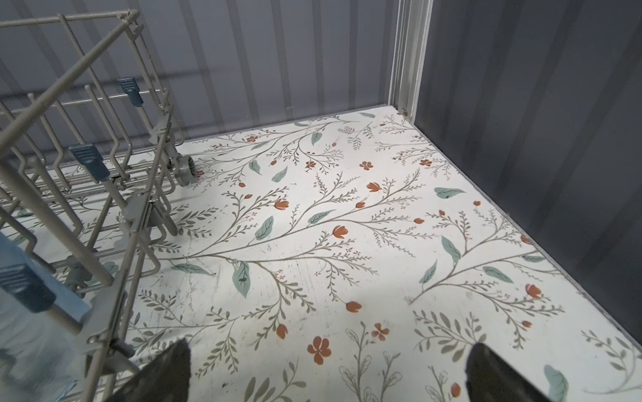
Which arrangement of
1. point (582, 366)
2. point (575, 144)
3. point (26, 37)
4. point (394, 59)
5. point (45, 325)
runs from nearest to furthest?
point (45, 325), point (582, 366), point (575, 144), point (26, 37), point (394, 59)

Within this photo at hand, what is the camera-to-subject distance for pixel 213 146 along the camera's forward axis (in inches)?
15.78

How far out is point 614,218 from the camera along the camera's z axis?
22.4 centimetres

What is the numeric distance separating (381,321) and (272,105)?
0.36 m

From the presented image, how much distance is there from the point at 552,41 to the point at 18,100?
61.1cm

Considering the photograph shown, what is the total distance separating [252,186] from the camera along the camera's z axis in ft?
1.10

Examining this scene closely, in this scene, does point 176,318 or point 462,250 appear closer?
point 176,318

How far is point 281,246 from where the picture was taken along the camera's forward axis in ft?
0.88

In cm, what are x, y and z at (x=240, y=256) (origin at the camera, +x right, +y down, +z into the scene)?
(-7.4, 4.8, 26.3)

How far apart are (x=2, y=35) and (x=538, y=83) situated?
584 millimetres

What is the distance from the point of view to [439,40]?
39.0 centimetres

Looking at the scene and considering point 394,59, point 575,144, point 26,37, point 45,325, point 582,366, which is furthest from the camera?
point 394,59

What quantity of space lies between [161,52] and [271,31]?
148 millimetres

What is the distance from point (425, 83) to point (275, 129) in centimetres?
25.1

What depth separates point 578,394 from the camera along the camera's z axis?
0.17 meters

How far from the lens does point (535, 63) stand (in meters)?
0.26

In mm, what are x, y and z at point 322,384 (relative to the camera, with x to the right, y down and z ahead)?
(1, 112, 185)

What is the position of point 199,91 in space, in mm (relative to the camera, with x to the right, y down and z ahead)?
(-180, -151, 417)

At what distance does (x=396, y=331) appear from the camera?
205mm

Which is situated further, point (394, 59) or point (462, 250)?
point (394, 59)

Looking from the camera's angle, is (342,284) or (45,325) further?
(342,284)

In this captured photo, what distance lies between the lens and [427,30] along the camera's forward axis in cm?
40.9

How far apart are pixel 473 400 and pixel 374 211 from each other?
0.21 m
